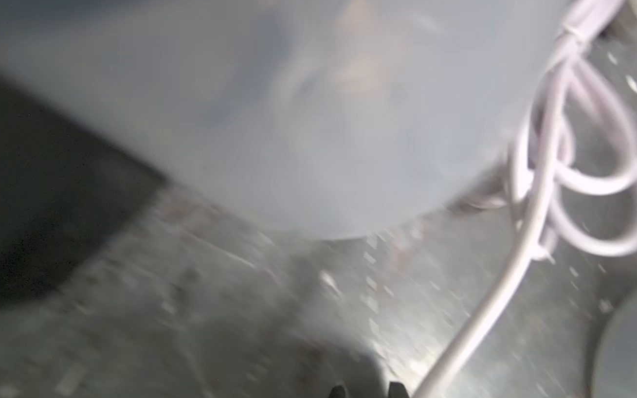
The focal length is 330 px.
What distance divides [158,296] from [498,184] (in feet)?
0.354

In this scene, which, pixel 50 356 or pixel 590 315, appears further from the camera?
pixel 590 315

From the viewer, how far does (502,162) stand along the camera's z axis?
108mm

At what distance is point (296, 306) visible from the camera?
0.306ft

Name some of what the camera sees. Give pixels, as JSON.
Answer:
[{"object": "thin white cable", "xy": [471, 335]}]

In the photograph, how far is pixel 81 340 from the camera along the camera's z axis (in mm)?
86

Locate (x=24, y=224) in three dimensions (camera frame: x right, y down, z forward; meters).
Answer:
(-0.067, 0.006, 0.087)

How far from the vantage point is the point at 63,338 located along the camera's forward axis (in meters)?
0.086

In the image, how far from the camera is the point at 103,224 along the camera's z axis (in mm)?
90

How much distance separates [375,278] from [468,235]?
0.035 metres

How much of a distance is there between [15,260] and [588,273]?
17.3 centimetres

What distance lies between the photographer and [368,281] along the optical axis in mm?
97

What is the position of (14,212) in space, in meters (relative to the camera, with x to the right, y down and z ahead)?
(-0.069, 0.004, 0.087)

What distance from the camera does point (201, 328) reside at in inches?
3.53

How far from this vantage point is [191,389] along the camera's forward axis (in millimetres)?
87

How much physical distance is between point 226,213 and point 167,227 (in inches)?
0.58

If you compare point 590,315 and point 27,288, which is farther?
point 590,315
